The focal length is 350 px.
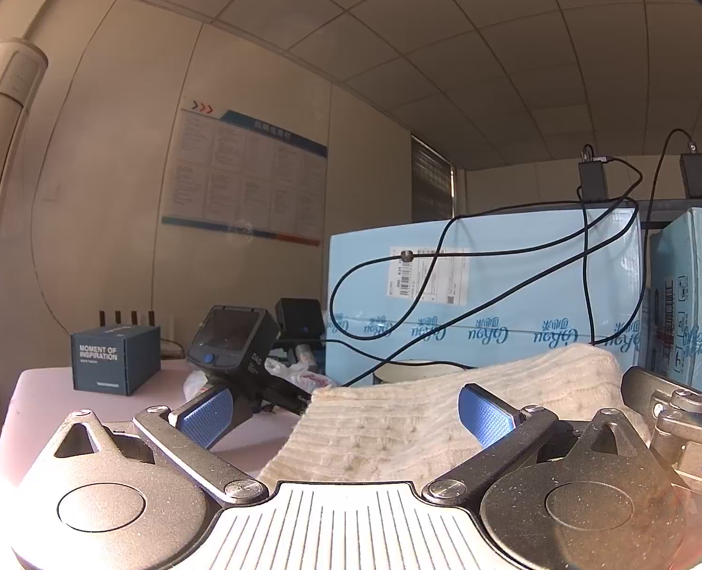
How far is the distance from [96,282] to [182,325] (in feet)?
1.74

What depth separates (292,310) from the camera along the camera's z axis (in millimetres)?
641

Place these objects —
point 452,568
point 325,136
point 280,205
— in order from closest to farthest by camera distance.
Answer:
point 452,568, point 280,205, point 325,136

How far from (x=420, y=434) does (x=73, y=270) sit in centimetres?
173.4

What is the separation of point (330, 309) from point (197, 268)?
1465mm

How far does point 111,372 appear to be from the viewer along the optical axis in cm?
43.7

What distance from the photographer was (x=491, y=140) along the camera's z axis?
340.3 cm

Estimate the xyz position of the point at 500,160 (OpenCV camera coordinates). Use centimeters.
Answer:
(184.3, -155.9, 383.2)

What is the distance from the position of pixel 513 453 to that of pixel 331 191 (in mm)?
2627

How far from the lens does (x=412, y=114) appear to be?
3.07 meters

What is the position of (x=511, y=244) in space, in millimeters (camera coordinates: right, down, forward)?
(189, -50, 379)

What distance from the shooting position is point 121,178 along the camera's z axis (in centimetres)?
144.7

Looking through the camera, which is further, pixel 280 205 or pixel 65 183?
pixel 280 205

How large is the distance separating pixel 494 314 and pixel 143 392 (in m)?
0.53

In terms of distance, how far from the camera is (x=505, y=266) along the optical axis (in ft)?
1.27

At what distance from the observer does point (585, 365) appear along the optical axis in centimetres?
16.1

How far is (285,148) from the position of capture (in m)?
2.25

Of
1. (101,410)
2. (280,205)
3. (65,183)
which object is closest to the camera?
(101,410)

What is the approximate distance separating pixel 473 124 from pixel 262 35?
221.0 centimetres

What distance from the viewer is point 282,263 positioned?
7.323 feet

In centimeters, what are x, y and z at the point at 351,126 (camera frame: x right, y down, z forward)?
(0.9, -135.3, 275.6)

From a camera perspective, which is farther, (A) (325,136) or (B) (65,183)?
(A) (325,136)
